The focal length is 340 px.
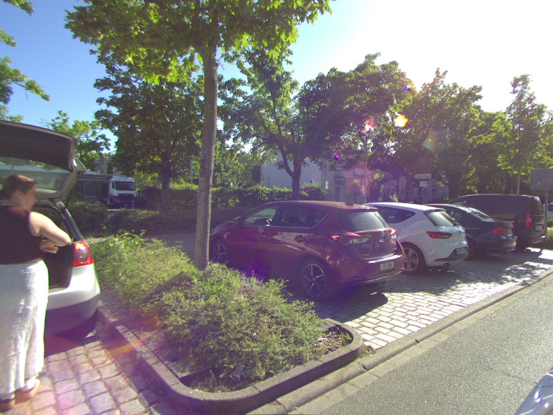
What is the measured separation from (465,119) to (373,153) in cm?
720

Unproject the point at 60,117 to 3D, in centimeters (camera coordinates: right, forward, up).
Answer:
(-1564, 2500, 627)

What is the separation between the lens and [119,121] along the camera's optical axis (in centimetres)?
1407

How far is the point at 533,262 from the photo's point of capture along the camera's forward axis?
880 centimetres

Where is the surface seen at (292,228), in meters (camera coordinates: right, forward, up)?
(0.26, 5.64, -0.33)

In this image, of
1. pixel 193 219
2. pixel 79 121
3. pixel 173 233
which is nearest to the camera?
pixel 173 233

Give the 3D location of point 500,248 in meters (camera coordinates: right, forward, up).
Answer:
(5.71, 8.65, -1.02)

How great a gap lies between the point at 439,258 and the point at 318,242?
3.16m

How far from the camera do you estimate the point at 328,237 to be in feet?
16.7

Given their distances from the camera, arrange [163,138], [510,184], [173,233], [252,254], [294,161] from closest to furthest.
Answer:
[252,254] < [173,233] < [163,138] < [294,161] < [510,184]

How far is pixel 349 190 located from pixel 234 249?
29616 millimetres

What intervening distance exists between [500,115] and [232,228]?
13692 mm

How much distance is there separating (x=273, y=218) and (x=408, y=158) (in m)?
25.5

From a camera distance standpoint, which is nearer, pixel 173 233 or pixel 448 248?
pixel 448 248

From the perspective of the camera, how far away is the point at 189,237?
10.9 meters

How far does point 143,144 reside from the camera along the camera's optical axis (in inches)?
527

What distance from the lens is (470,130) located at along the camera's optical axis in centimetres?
3125

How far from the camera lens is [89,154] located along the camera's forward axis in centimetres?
2959

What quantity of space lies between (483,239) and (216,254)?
269 inches

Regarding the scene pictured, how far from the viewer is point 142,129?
13747 mm

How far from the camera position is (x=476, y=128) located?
28777mm

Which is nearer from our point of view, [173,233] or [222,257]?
[222,257]

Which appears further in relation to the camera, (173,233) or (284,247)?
(173,233)
